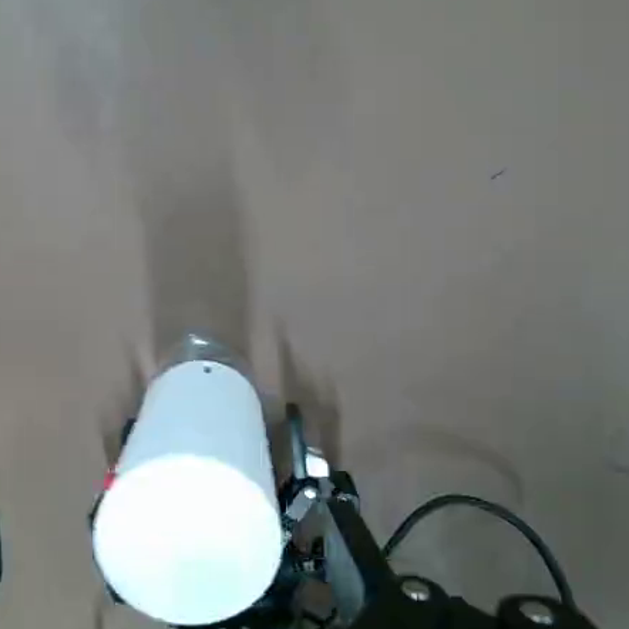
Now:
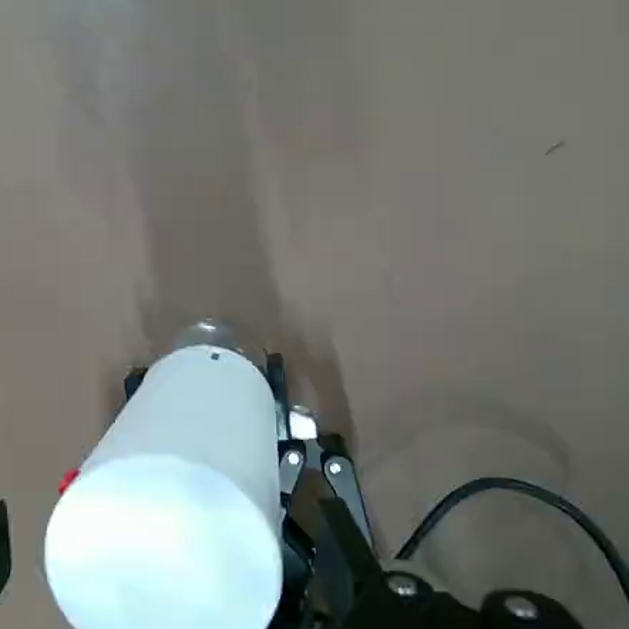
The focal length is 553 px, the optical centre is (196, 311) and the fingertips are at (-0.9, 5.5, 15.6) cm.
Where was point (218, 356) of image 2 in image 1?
[210, 369]
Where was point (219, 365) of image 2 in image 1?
[212, 377]
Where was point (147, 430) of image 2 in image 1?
[165, 435]
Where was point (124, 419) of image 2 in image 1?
[142, 426]
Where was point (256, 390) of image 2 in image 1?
[246, 397]
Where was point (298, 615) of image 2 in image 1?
[290, 613]
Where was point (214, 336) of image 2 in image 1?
[204, 352]
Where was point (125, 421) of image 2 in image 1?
[144, 428]
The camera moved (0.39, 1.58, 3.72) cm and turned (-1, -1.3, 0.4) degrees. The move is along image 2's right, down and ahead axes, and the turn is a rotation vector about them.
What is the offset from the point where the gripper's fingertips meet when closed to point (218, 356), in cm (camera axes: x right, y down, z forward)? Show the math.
Same point in image 1: (210, 369)
Lens distortion: small
Without the rotation = (210, 369) rotated by (1, 1.3, -0.4) degrees = (223, 359)
Shift in x = 223 - 218 = 5 px, too small to triangulate
Depth: about 22.4 cm
Right of the camera = (x - centre x) * depth / focal length = (218 - 196) * 22.4 / 553 = 0.9 cm
Down from the camera = (y - centre y) * depth / focal length = (356 - 311) * 22.4 / 553 = 1.8 cm
From the fingertips = (right, down, depth) - fingertips = (0.9, 1.8, 22.4) - (-0.9, 5.5, 15.6) = (1.8, -3.7, 6.8) cm
Between the fingers? no
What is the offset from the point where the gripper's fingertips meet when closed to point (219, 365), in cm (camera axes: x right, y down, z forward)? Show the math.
Same point in image 1: (212, 377)
Lens distortion: small
Without the rotation = (212, 377) rotated by (1, 1.3, -0.4) degrees = (225, 367)
Shift in x = 225 - 219 = 6 px, too small to triangulate
Depth: about 21.2 cm
Right of the camera = (x - centre x) * depth / focal length = (219 - 196) * 21.2 / 553 = 0.9 cm
Down from the camera = (y - centre y) * depth / focal length = (365 - 311) * 21.2 / 553 = 2.1 cm
From the fingertips = (right, down, depth) - fingertips = (0.9, 2.1, 21.2) - (-0.9, 5.5, 15.6) = (1.8, -3.4, 5.6) cm
Between the fingers? no
